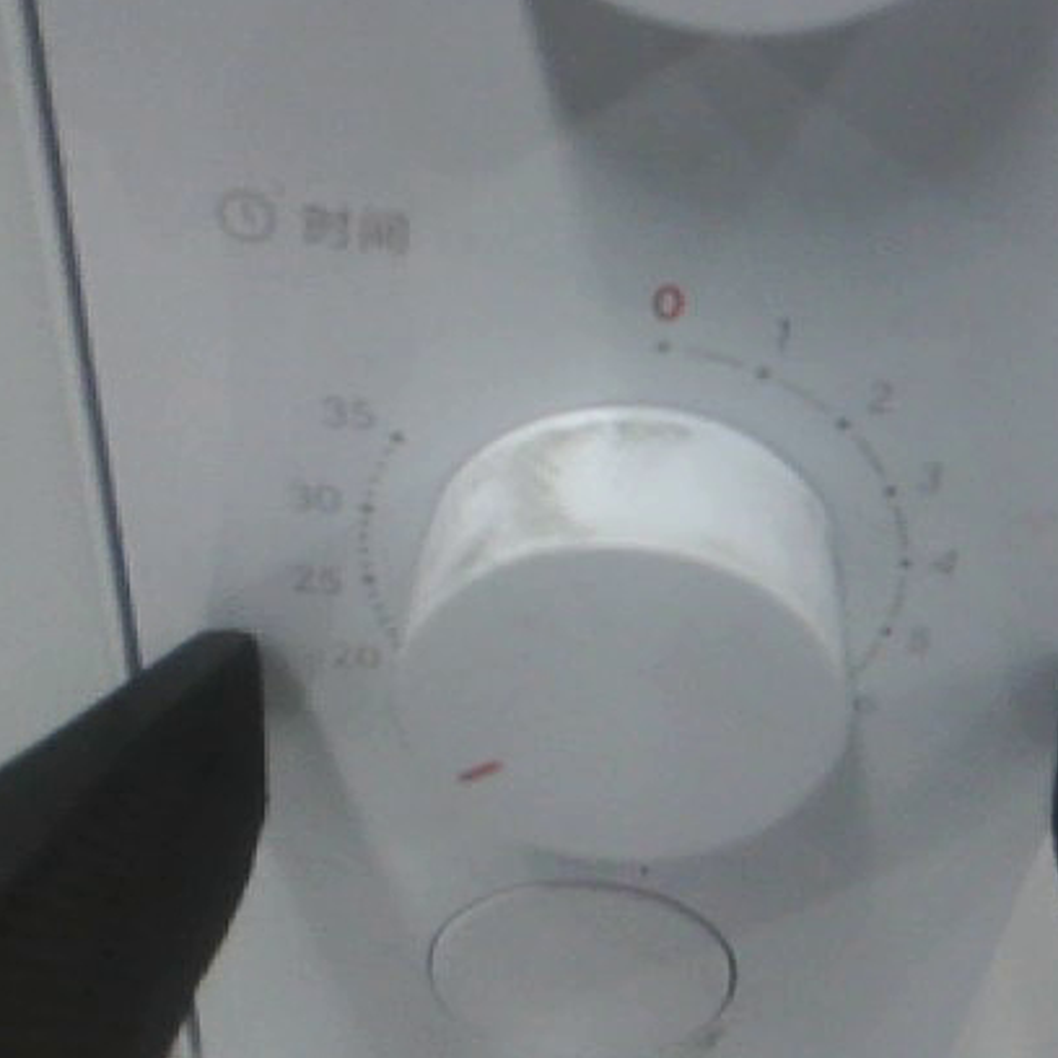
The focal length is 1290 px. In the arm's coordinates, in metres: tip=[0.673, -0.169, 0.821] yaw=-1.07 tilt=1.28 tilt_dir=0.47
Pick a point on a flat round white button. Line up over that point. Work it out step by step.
Flat round white button: at (579, 960)
Spot straight below the gripper: (683, 730)
Offset right in the picture ≈ -0.005 m
Offset up in the picture ≈ 0.001 m
Picture right, in the arm's axes = (cos(yaw), sin(yaw)) = (cos(-1.07), sin(-1.07)) = (0.480, -0.877)
Picture up, in the arm's axes = (-sin(yaw), cos(yaw)) = (0.877, 0.480)
Move = offset right * picture right + offset up * picture up = -0.005 * (0.480, -0.877) + 0.001 * (0.877, 0.480) = (-0.002, 0.005) m
Goal = tip + move = (0.673, -0.169) + (-0.002, 0.005) = (0.671, -0.164) m
Length of the move = sqrt((-0.002)^2 + 0.005^2) = 0.005 m
Lined up before the move (within 0.02 m)? 0.005 < 0.02, so yes
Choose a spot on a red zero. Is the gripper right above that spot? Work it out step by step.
Red zero: at (667, 302)
Spot straight below the gripper: (683, 730)
Offset right in the picture ≈ -0.007 m
Offset up in the picture ≈ 0.006 m
Picture right, in the arm's axes = (cos(yaw), sin(yaw)) = (cos(-1.07), sin(-1.07)) = (0.480, -0.877)
Picture up, in the arm's axes = (-sin(yaw), cos(yaw)) = (0.877, 0.480)
Move = offset right * picture right + offset up * picture up = -0.007 * (0.480, -0.877) + 0.006 * (0.877, 0.480) = (0.002, 0.009) m
Goal = tip + move = (0.673, -0.169) + (0.002, 0.009) = (0.675, -0.160) m
Length of the move = sqrt(0.002^2 + 0.009^2) = 0.009 m
Lined up (within 0.02 m)? 0.009 < 0.02, so yes
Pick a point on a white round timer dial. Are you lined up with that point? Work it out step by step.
White round timer dial: at (623, 652)
Spot straight below the gripper: (683, 730)
Offset right in the picture ≈ -0.008 m
Offset up in the picture ≈ -0.010 m, after correcting for the viewing angle (in raw pixels, the point is above the landing spot)
Picture right, in the arm's axes = (cos(yaw), sin(yaw)) = (cos(-1.07), sin(-1.07)) = (0.480, -0.877)
Picture up, in the arm's axes = (-sin(yaw), cos(yaw)) = (0.877, 0.480)
Move = offset right * picture right + offset up * picture up = -0.008 * (0.480, -0.877) + (-0.010) * (0.877, 0.480) = (-0.013, 0.002) m
Goal = tip + move = (0.673, -0.169) + (-0.013, 0.002) = (0.660, -0.167) m
Length of the move = sqrt((-0.013)^2 + 0.002^2) = 0.013 m
Lined up (within 0.02 m)? 0.013 < 0.02, so yes
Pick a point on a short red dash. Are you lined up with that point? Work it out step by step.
Short red dash: at (473, 771)
Spot straight below the gripper: (683, 730)
Offset right in the picture ≈ -0.018 m
Offset up in the picture ≈ -0.012 m
Picture right, in the arm's axes = (cos(yaw), sin(yaw)) = (cos(-1.07), sin(-1.07)) = (0.480, -0.877)
Picture up, in the arm's axes = (-sin(yaw), cos(yaw)) = (0.877, 0.480)
Move = offset right * picture right + offset up * picture up = -0.018 * (0.480, -0.877) + (-0.012) * (0.877, 0.480) = (-0.019, 0.010) m
Goal = tip + move = (0.673, -0.169) + (-0.019, 0.010) = (0.654, -0.159) m
Length of the move = sqrt((-0.019)^2 + 0.010^2) = 0.021 m
Lined up (within 0.02 m)? 0.021 >= 0.02, so no
